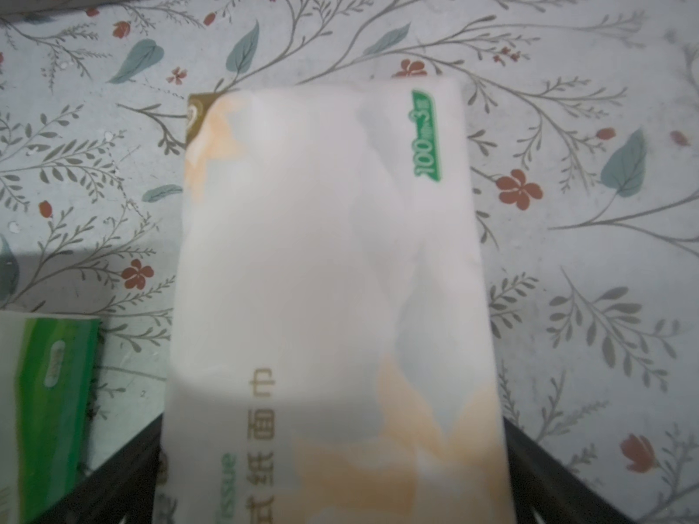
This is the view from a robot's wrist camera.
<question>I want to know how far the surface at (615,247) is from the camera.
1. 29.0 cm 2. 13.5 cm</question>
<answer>2</answer>
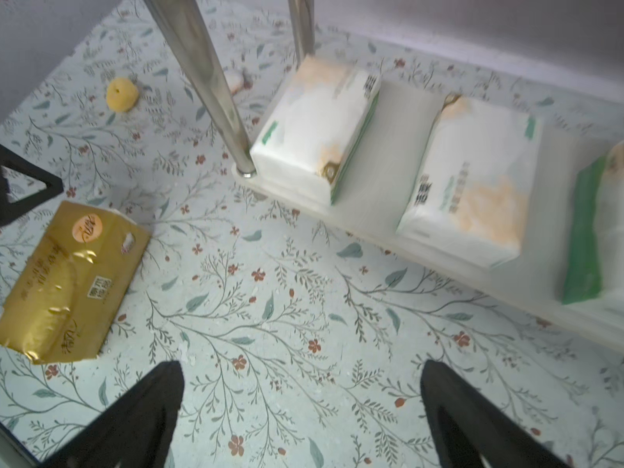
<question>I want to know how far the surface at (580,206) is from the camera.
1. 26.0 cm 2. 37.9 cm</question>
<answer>1</answer>
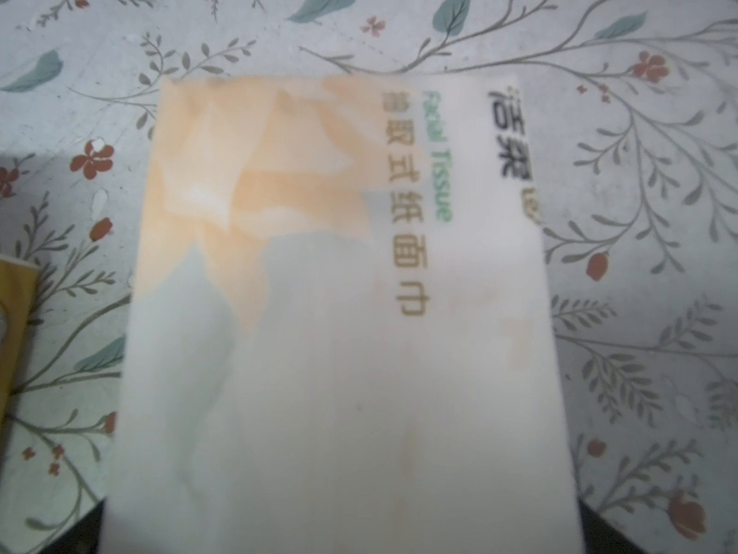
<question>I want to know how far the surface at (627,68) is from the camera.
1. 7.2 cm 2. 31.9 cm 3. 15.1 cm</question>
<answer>3</answer>
